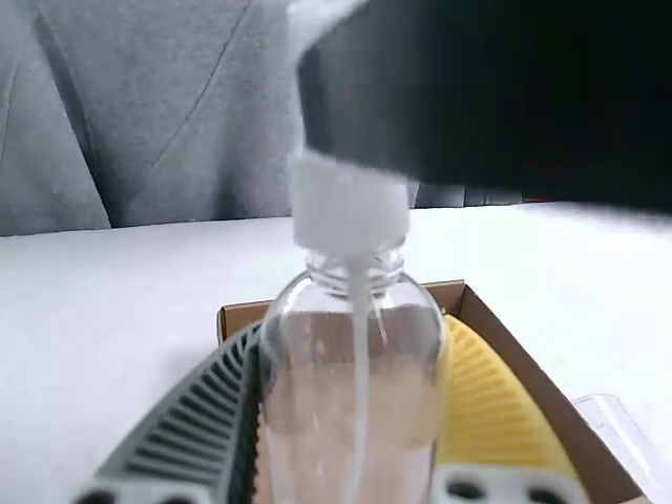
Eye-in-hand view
**Question:** Pixel <104, 244> vs the cardboard box @ <503, 336>: how much deeper into the scene is the first?
[a] 8 centimeters
[b] 16 centimeters
[c] 34 centimeters
**Answer:** b

**Question:** What's the camera's distance to pixel <638, 441>?
[a] 27 centimeters
[b] 18 centimeters
**Answer:** a

**Question:** distance from camera to pixel <621, 466>?
[a] 19 centimeters
[b] 4 centimeters
[c] 9 centimeters
[d] 42 centimeters
**Answer:** a

**Question:** How far is pixel <638, 441> to the cardboard box @ <503, 336>?
[a] 17 centimeters
[b] 10 centimeters
**Answer:** b

**Question:** Is pixel <385, 334> further away from the camera than pixel <95, 37>?
[a] Yes
[b] No
**Answer:** b

